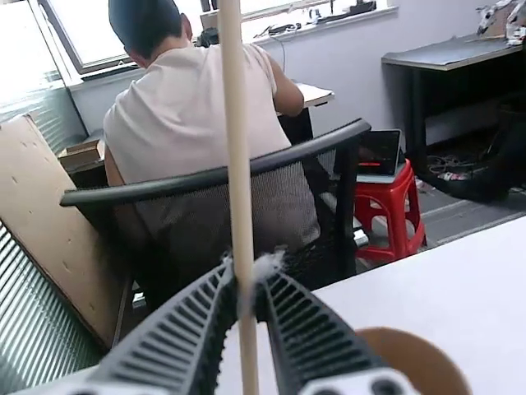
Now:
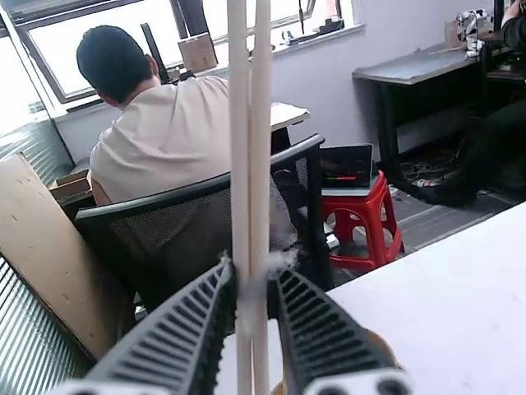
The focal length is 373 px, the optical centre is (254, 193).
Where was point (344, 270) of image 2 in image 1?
[361, 260]
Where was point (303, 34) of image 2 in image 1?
[332, 13]
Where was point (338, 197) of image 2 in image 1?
[360, 184]
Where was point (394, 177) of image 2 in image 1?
[419, 169]
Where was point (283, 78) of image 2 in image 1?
[308, 58]
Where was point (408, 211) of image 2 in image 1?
[432, 204]
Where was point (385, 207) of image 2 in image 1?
[409, 198]
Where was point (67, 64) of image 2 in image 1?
[86, 32]
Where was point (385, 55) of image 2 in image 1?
[418, 40]
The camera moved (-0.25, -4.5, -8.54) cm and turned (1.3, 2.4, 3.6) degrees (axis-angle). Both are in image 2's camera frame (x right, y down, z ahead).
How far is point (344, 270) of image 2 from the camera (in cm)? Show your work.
Match in image 1: (361, 260)
Lens distortion: small
Without the rotation = (361, 260) rotated by (-1.3, -2.4, -3.6) degrees = (349, 262)
Parallax in y = 262 - 270 = -8 px, too small to triangulate
Estimated depth ≈ 164.0 cm
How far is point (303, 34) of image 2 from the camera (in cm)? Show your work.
Match in image 1: (332, 13)
Lens distortion: small
Without the rotation = (332, 13) rotated by (-1.3, -2.4, -3.6) degrees = (304, 21)
Parallax in y = 21 - 34 = -13 px
Pixels from centre = 21 - 193 = -172 px
Depth = (focal length × move down - pixels from centre × move ahead) / parallax = (373 × (-4.5) - (-172) × (-8.54)) / (-13) = (-1678.5 - 1468.88) / (-13) = -3147.38 / (-13) = 242.1 cm
